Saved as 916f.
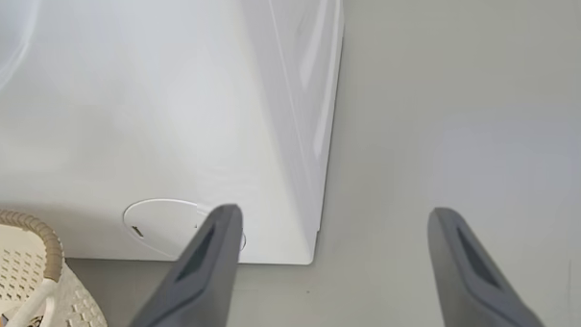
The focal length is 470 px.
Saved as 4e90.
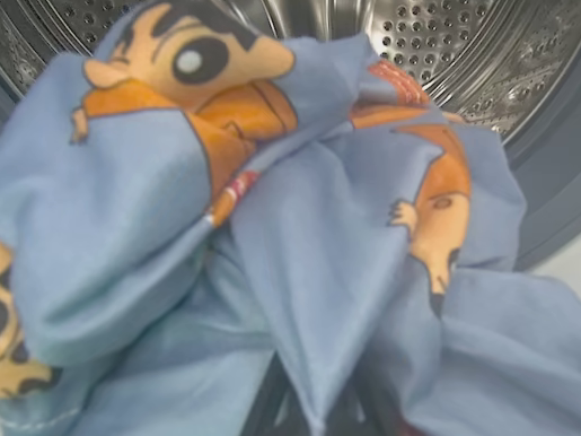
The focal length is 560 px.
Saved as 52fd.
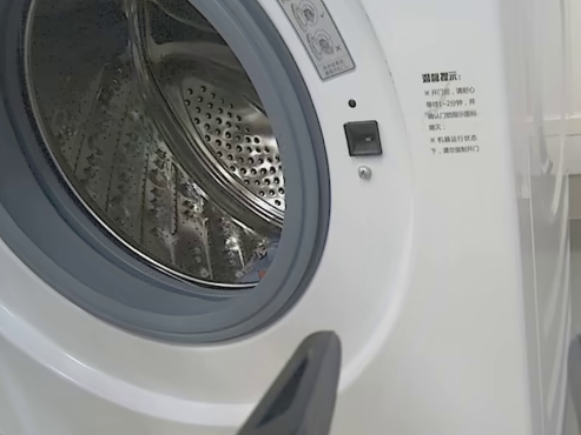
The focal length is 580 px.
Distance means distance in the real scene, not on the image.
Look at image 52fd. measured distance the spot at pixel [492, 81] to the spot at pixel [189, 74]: 58.4 cm
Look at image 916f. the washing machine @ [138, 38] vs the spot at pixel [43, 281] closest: The washing machine @ [138, 38]
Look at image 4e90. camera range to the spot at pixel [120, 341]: 9.0 cm
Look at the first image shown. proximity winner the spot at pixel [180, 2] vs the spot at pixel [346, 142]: The spot at pixel [180, 2]
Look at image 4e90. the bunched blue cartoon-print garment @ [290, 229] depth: 8.8 cm
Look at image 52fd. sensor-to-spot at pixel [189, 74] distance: 82.1 cm
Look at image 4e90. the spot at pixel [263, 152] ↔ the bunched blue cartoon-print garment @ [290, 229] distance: 1.5 cm
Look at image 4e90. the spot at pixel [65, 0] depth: 51.3 cm
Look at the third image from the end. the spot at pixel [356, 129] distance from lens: 56.8 cm
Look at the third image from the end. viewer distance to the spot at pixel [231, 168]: 33.6 cm
